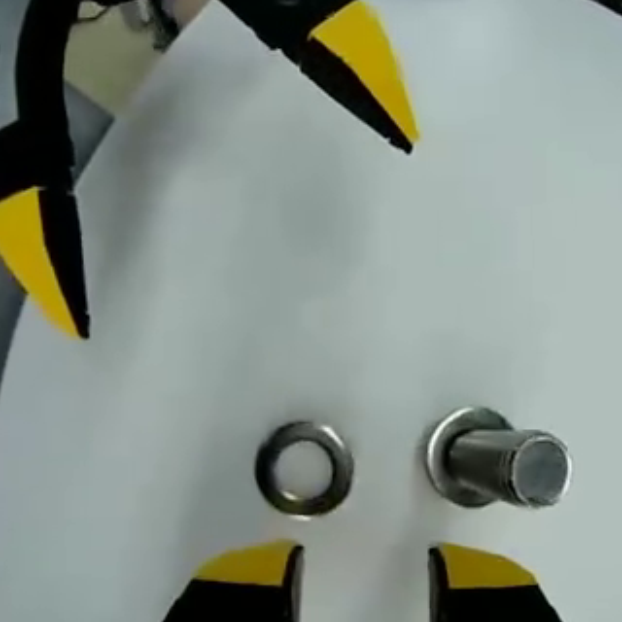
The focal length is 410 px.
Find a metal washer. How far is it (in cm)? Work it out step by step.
Pixel: (302, 432)
Endpoints: (255, 470), (352, 470)
Size in the image = 352 − 255 = 97 px
True size ≈ 3.6 cm
Depth = focal length × true size / size in the image = 410 × 3.6 / 97 = 15.2 cm
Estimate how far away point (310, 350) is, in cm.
15.6
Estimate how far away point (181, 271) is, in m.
0.161
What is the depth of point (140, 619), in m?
0.138
